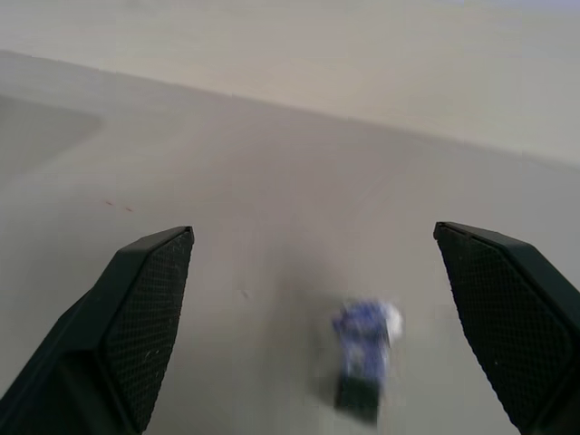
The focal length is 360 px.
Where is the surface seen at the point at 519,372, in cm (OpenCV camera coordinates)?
(4.4, 2.9, 6.6)

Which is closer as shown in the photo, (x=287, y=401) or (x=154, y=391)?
(x=154, y=391)

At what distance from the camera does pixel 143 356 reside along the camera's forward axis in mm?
68

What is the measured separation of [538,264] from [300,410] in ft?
0.300

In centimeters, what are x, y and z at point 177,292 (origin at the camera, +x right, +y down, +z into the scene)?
(-2.7, 1.9, 9.0)

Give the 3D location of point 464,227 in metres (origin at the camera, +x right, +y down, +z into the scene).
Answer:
(0.046, 0.002, 0.091)

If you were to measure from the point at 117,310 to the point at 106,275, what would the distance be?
10 millimetres

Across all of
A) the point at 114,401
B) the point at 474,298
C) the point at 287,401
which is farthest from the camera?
the point at 287,401

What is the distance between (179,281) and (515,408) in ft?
0.255

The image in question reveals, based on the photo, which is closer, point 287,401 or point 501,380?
point 501,380

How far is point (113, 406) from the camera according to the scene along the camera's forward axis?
60mm

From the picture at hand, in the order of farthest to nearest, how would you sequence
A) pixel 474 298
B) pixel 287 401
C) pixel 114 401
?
pixel 287 401
pixel 474 298
pixel 114 401

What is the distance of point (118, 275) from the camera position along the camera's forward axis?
0.067 m

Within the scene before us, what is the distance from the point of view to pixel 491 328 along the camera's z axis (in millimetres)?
75

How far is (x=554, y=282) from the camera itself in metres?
0.064

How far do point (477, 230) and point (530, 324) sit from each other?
1.10 inches

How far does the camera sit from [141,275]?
6.8 centimetres

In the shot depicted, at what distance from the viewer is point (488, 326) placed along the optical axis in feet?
0.250

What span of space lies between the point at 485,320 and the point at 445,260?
0.022 metres

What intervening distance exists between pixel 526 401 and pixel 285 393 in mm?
81

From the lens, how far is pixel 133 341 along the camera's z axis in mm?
64

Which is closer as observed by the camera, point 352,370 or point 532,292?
point 532,292

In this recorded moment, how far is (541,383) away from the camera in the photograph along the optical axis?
61mm
